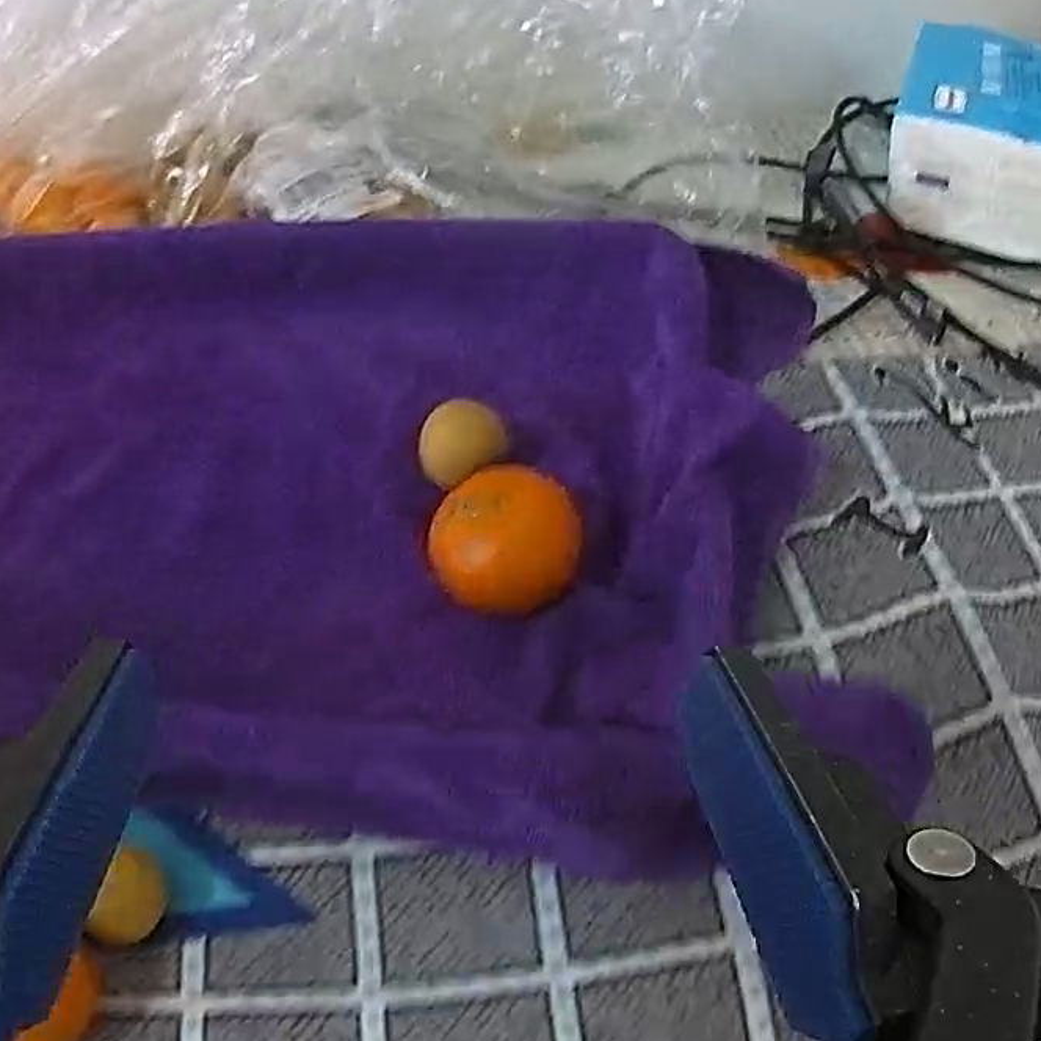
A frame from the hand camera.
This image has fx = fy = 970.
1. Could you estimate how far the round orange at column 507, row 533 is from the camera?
24.7 centimeters.
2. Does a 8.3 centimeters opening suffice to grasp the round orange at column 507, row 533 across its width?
Yep.
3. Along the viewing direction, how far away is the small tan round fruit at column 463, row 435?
28.5 centimeters.
